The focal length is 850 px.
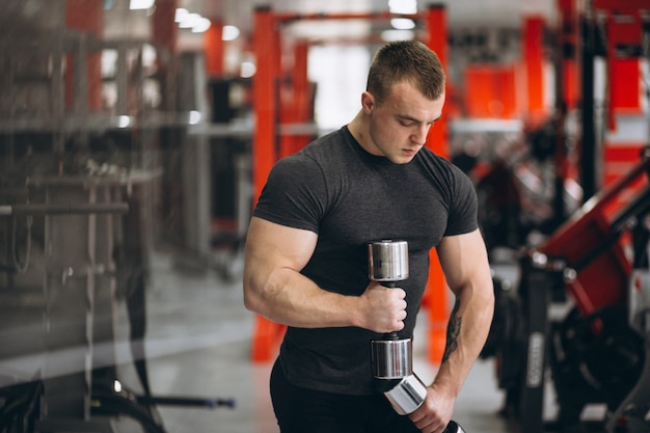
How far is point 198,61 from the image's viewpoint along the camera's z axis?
27.9ft

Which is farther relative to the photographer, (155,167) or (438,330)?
(155,167)

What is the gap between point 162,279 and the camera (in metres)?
8.23

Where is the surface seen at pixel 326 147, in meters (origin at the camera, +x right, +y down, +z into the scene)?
(0.00, -0.16, 2.03)

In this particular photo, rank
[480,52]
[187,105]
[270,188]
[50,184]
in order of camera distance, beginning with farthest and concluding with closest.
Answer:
[480,52], [187,105], [50,184], [270,188]

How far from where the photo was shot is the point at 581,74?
20.7ft

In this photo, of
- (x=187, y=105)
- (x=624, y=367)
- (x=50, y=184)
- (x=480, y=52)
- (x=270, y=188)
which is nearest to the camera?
(x=270, y=188)

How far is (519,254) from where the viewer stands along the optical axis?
13.2 ft

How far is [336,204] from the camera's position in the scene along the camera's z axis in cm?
196

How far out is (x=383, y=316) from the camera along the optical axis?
1877mm

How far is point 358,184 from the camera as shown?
1982mm

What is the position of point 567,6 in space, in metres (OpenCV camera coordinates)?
(2.07, -1.79, 7.28)

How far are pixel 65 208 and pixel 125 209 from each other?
0.85ft

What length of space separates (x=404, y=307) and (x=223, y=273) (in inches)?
255

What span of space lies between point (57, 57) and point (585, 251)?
2568 mm

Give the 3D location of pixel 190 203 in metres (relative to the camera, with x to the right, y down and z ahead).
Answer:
(-1.40, -0.14, 8.90)

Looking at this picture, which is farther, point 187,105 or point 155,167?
point 187,105

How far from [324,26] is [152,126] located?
2.08m

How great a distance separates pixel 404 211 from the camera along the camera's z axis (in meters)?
2.02

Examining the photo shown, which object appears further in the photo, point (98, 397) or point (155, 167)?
point (155, 167)

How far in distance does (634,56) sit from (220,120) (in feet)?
18.2

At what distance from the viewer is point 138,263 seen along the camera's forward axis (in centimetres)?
416

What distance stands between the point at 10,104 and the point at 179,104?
6.07 m
